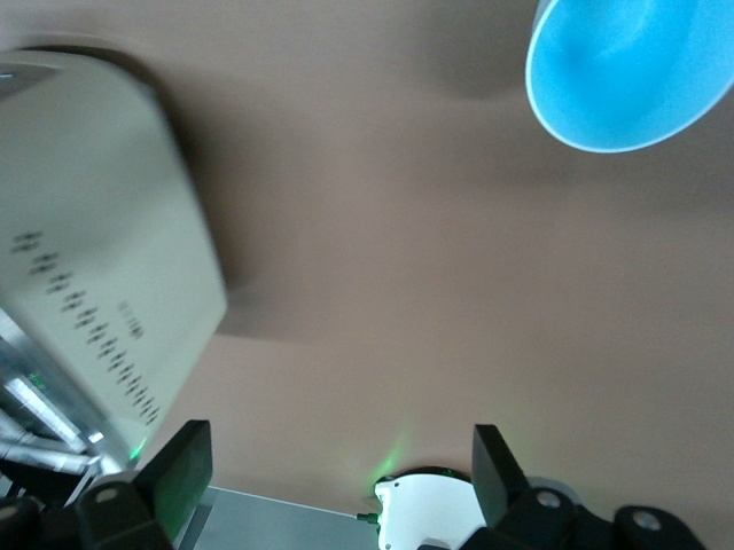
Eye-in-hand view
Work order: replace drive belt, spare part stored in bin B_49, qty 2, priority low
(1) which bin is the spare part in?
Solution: B_49
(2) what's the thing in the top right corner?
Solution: blue cup or bowl
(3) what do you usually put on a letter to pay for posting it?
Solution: a postage stamp
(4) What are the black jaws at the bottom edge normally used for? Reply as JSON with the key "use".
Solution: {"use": "gripping and picking up objects"}
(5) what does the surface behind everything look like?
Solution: plain, beige-brown
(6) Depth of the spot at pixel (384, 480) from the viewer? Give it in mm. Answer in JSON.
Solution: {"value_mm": 649}
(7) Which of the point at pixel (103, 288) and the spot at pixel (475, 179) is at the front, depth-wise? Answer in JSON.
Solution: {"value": "point at pixel (103, 288)"}
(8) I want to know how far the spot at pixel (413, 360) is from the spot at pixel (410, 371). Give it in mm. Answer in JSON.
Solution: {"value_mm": 20}
